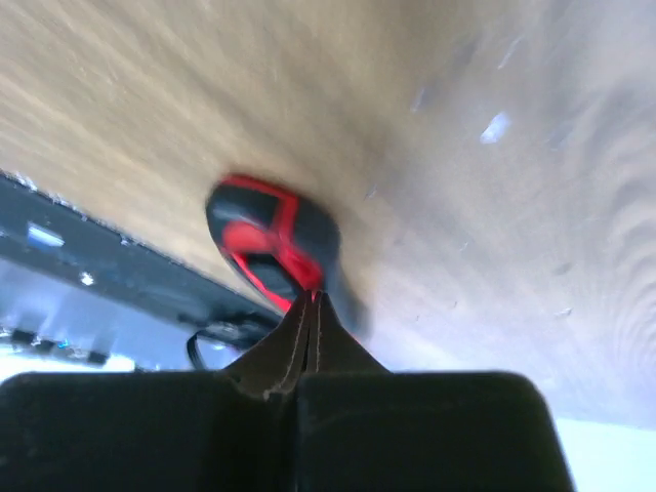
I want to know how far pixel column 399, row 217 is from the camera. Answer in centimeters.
Roughly 12.6 cm.
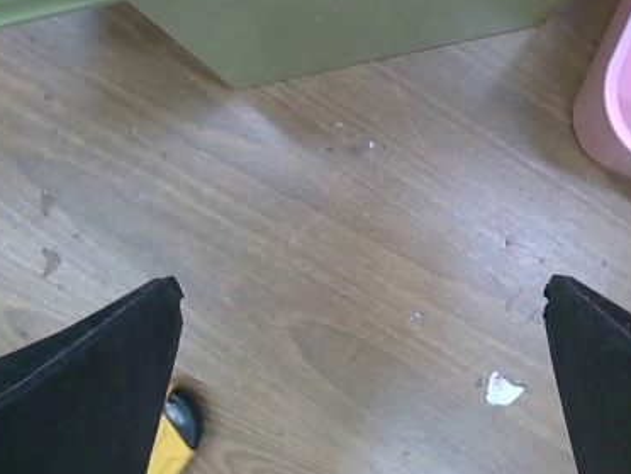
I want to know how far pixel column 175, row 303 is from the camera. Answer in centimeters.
Roughly 15.4 cm.
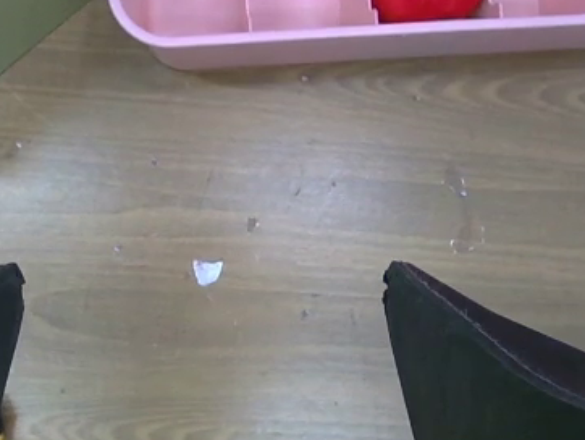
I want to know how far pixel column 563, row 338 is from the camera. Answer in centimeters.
Roughly 38.6 cm.
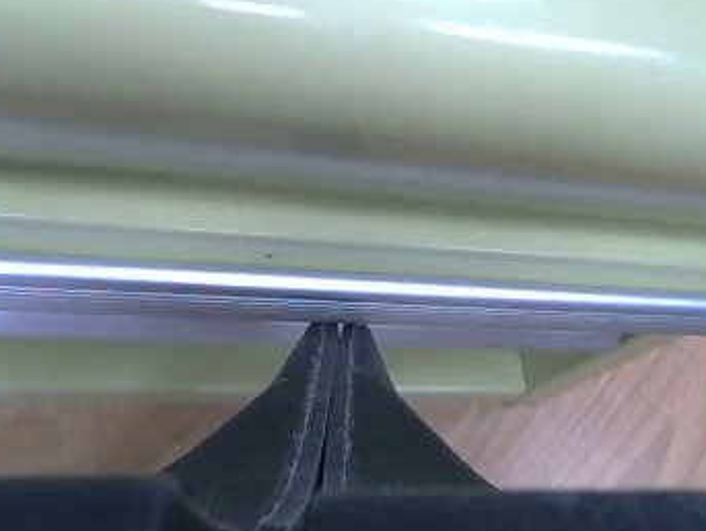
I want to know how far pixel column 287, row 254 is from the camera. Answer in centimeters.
Roughly 12.7 cm.
